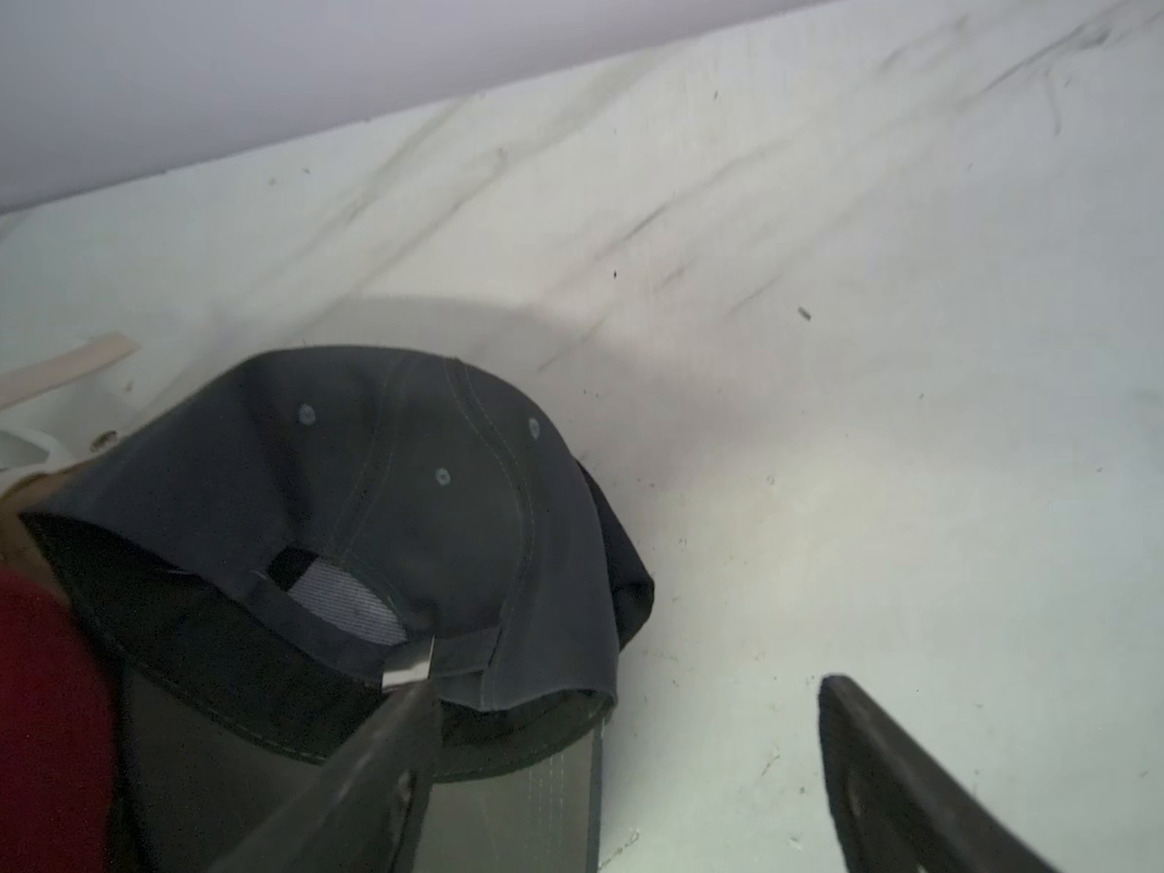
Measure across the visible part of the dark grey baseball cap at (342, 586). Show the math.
True size ≈ 16.9 cm
Edge pixels: (125, 676), (594, 482)
Size in pixels = √((594 − 125)² + (676 − 482)²) = 508 px
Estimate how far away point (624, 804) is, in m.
0.207
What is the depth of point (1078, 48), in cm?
24.3
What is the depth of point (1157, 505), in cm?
19.3
